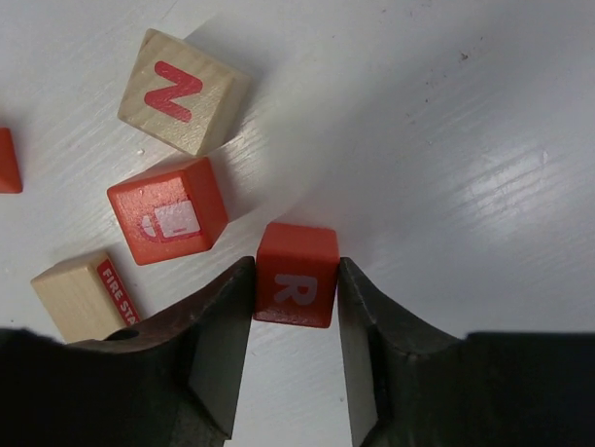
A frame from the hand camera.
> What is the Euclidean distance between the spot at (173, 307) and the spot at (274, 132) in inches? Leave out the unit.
3.2
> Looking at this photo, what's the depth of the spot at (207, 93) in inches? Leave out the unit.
4.7
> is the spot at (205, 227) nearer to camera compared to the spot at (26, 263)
yes
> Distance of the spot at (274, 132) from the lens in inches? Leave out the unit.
5.9
